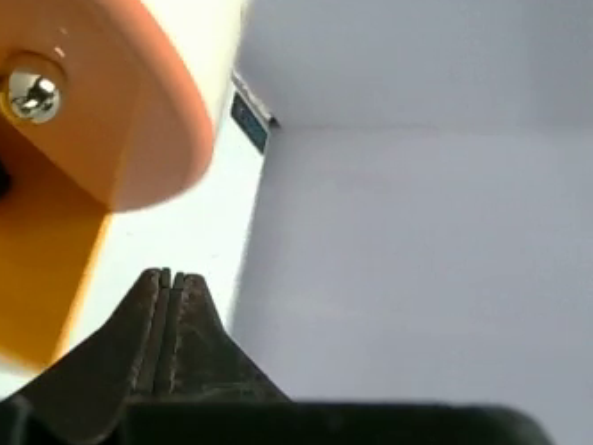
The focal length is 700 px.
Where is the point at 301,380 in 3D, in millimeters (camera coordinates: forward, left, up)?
(834, -5, -185)

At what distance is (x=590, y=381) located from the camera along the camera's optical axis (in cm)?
74.7

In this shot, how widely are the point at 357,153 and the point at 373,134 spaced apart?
1.30 inches

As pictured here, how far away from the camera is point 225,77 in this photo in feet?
0.823

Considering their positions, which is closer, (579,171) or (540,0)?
(540,0)

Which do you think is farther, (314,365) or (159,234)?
(314,365)

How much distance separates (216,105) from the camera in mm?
242

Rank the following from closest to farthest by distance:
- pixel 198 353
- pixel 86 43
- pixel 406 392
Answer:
1. pixel 198 353
2. pixel 86 43
3. pixel 406 392

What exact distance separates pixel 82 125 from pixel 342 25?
0.525 m

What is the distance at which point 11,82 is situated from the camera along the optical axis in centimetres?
20.2

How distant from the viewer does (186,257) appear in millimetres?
722

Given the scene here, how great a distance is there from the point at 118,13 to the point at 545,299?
2.274 feet

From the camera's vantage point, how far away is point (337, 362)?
829 millimetres

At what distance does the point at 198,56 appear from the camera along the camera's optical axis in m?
0.220

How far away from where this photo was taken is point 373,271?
0.858 m

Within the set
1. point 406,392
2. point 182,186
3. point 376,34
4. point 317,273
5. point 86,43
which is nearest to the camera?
point 86,43

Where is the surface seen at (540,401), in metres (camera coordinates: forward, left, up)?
(0.754, -0.246, -0.182)

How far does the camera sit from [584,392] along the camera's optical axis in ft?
2.443

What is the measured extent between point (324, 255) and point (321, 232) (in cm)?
3.2

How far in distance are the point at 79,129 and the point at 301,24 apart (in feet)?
1.715

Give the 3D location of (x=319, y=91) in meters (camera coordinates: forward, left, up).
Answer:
(0.852, -0.026, 0.158)

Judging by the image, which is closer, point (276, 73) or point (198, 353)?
point (198, 353)

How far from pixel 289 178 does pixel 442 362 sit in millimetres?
305
